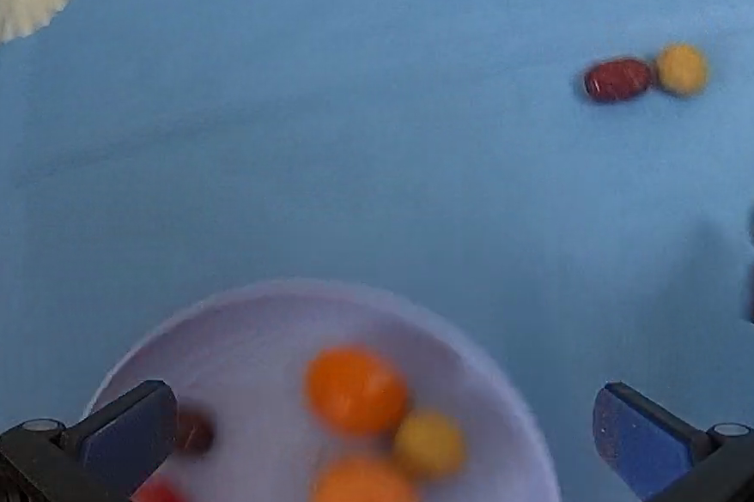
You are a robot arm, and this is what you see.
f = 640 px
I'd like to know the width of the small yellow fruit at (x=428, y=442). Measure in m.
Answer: about 0.028m
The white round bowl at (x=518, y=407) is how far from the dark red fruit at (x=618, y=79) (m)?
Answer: about 0.164m
